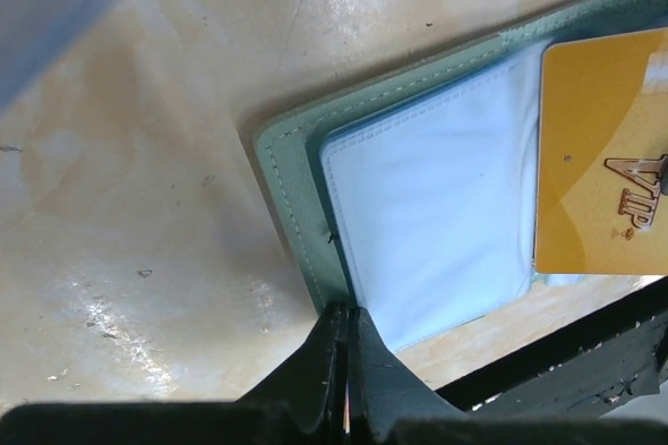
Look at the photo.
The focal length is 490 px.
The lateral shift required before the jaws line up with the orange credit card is 0.071 m right.
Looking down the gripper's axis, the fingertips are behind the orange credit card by 0.022 m.
